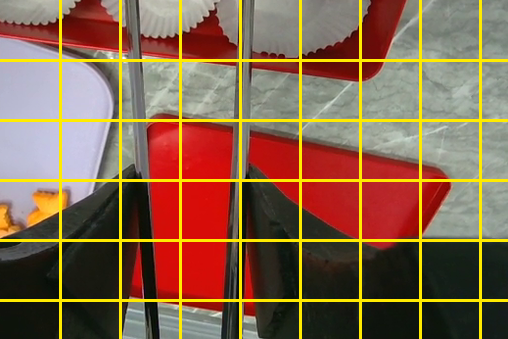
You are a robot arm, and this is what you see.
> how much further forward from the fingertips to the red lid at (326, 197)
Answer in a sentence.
It's 3.2 inches.
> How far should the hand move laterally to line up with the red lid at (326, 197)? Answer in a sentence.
That's 4.2 inches to the right.
